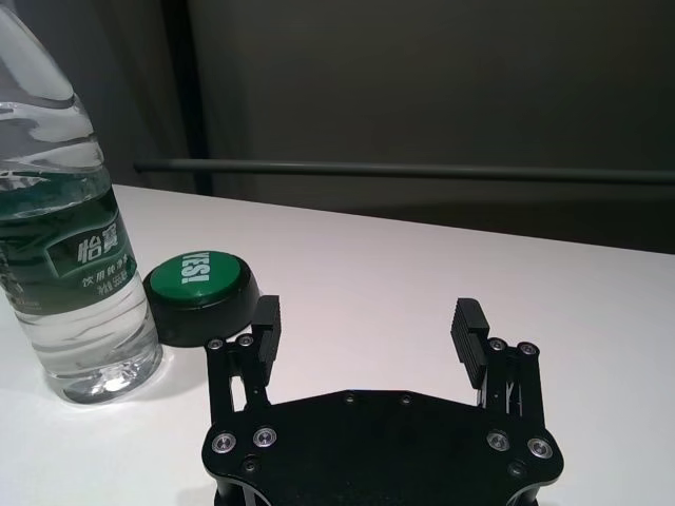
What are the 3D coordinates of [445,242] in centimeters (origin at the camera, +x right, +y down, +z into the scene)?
(10.1, -1.4, 39.7)

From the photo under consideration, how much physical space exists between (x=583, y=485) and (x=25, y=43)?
310mm

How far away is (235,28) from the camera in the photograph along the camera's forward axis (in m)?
0.663

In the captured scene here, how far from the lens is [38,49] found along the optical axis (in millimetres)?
164

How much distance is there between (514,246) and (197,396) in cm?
30.4

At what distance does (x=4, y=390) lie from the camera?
247 millimetres

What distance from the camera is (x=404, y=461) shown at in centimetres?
9.5

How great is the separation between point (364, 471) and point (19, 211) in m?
0.176

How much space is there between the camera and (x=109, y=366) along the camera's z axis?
9.01 inches

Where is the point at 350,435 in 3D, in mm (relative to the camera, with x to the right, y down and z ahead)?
(3, 43, 101)

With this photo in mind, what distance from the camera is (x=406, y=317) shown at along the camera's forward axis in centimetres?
30.4

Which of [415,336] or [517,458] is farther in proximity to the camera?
[415,336]

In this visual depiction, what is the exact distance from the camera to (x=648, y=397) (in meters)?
0.242

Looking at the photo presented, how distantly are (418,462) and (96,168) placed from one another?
181 mm

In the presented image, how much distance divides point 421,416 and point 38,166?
0.178 metres

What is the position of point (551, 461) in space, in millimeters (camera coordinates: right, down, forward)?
(50, 48, 97)

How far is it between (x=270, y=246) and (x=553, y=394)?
0.851 feet

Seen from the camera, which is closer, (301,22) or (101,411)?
(101,411)

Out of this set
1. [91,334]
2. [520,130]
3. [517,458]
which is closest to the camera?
[517,458]

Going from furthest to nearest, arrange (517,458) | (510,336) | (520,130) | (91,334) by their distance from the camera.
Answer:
1. (520,130)
2. (510,336)
3. (91,334)
4. (517,458)

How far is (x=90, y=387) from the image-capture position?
23.2 cm

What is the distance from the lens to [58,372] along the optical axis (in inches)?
8.94
